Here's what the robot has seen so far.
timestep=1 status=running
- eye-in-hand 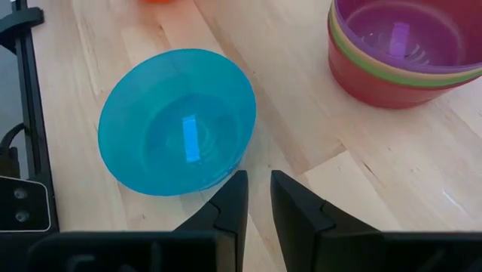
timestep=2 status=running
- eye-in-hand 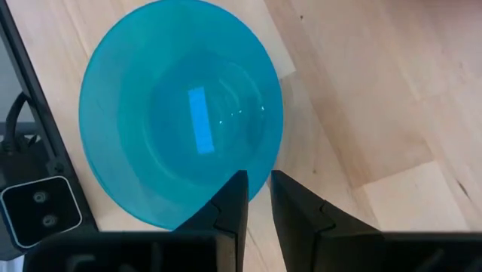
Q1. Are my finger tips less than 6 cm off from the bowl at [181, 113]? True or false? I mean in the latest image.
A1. False

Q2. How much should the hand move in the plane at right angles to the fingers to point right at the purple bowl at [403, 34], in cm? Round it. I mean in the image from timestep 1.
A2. right by 14, then up by 7

